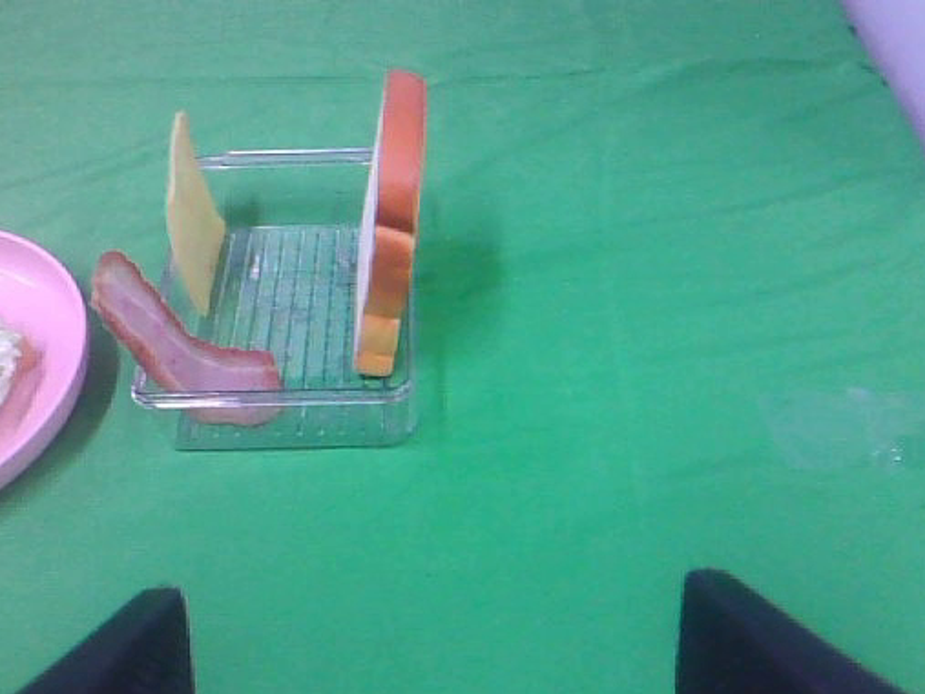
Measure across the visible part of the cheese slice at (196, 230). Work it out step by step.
Real size ~ 10.0 cm
Edge pixels: (174, 118), (210, 297)
Size in the image = sqrt((210 - 174)**2 + (297 - 118)**2) = 183 px
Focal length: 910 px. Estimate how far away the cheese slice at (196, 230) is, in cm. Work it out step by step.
Depth = focal length * real size / size in the image = 910 * 10.0 / 183 = 49.7 cm
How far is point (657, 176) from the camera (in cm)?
59.0
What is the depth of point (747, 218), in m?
0.562
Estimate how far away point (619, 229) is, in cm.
56.0
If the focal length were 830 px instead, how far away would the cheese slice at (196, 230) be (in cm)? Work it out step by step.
Depth = focal length * real size / size in the image = 830 * 10.0 / 183 = 45.4 cm
